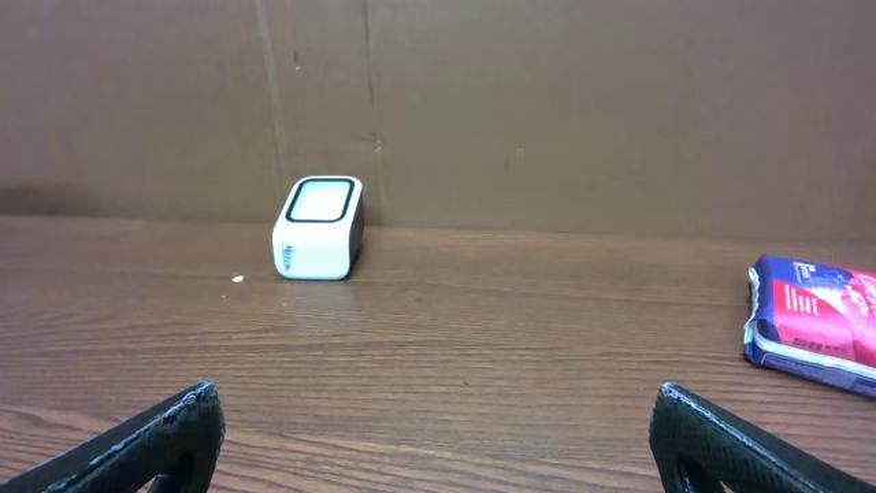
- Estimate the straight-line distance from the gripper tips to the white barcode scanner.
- 44.3 cm
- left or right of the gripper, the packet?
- Right
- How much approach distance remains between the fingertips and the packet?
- 21.0 cm
